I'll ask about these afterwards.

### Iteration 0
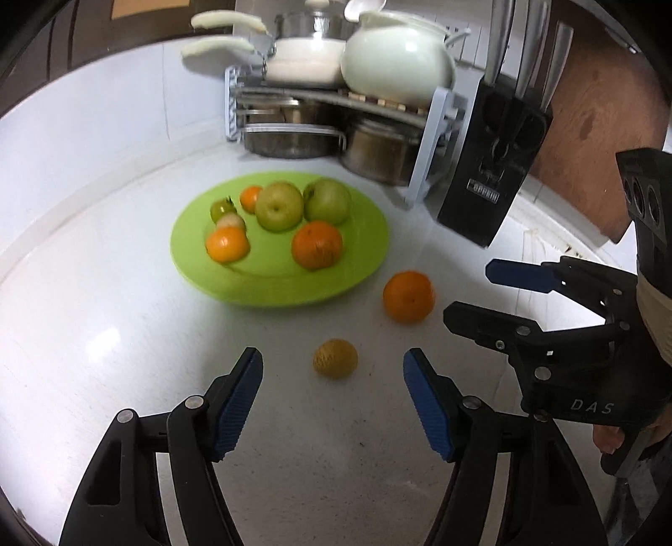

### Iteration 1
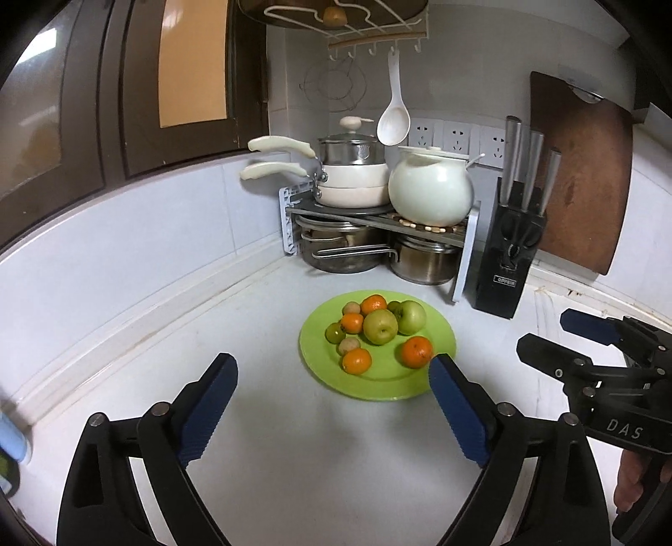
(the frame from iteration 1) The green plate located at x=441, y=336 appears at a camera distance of 34.9 cm.
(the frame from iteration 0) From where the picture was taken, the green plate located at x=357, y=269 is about 21.5 cm away.
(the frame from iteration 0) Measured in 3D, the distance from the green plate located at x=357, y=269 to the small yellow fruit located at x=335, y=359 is 8.6 cm.
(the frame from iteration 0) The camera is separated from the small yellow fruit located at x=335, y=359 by 15.5 cm.
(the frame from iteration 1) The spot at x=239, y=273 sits 51.7 cm from the camera.
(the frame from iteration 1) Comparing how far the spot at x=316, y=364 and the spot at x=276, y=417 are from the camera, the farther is the spot at x=316, y=364.
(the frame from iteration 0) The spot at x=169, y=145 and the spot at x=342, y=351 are 46.9 cm apart.
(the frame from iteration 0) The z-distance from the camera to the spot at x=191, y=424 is 6.2 cm.
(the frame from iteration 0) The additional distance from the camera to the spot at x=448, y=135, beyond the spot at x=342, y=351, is 15.1 cm.
